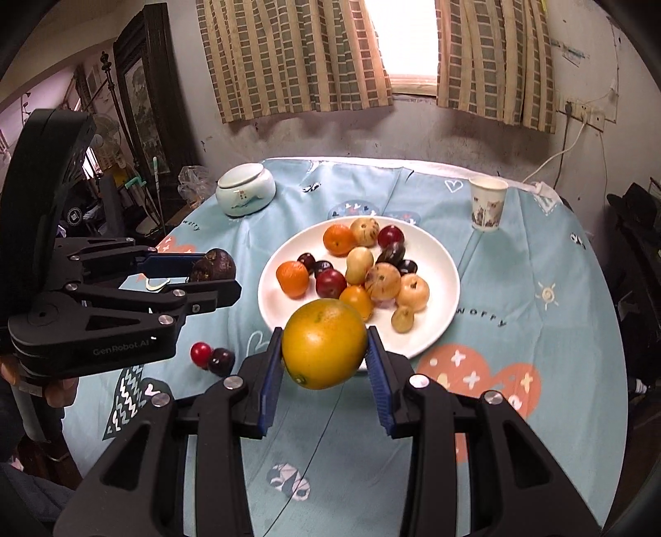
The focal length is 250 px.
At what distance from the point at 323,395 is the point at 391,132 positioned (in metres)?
1.041

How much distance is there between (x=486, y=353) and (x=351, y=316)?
223mm

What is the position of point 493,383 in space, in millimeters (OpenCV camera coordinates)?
(176, 120, 208)

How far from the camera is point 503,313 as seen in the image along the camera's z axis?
0.852ft

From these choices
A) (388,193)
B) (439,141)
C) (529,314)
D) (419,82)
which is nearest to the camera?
(529,314)

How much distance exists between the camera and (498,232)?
1.182ft

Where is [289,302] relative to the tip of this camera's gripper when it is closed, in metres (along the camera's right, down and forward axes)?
(-0.050, 0.005, 0.197)

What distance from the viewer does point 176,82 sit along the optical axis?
102.9cm

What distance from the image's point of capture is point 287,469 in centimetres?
18.8

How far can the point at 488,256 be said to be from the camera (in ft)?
1.085

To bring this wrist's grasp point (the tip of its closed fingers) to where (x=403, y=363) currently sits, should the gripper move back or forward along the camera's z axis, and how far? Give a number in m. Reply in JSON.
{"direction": "back", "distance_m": 0.041}

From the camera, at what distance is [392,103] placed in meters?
0.844

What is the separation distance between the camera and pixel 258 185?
0.492 m

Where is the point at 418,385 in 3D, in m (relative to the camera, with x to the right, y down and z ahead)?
(0.029, 0.037, 0.072)

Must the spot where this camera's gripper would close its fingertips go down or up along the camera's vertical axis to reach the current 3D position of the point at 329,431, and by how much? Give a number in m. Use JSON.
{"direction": "down", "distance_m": 0.121}

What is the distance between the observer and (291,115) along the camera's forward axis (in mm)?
1056

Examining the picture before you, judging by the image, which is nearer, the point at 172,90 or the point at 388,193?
the point at 388,193

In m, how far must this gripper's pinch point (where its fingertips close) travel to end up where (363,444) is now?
0.150

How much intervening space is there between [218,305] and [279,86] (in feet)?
3.852

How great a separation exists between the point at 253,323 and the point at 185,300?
21.3 cm

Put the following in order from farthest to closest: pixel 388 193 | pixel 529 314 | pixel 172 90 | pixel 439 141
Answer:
1. pixel 172 90
2. pixel 439 141
3. pixel 388 193
4. pixel 529 314

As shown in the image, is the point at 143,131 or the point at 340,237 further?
the point at 143,131

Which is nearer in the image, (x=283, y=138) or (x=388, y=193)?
(x=388, y=193)

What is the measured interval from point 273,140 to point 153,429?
137.3 cm

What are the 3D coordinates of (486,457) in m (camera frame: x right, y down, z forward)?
(0.043, 0.050, 0.044)

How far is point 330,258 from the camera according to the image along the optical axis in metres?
0.379

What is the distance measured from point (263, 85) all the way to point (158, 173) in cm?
100.0
